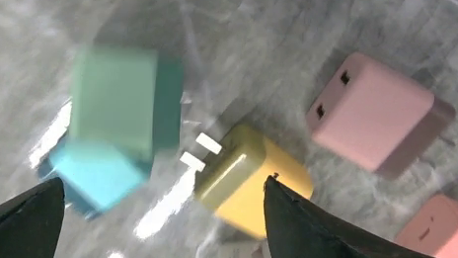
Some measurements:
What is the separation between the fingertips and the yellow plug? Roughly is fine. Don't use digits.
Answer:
five centimetres
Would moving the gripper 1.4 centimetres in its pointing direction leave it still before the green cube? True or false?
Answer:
true
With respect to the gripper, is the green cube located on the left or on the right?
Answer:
left
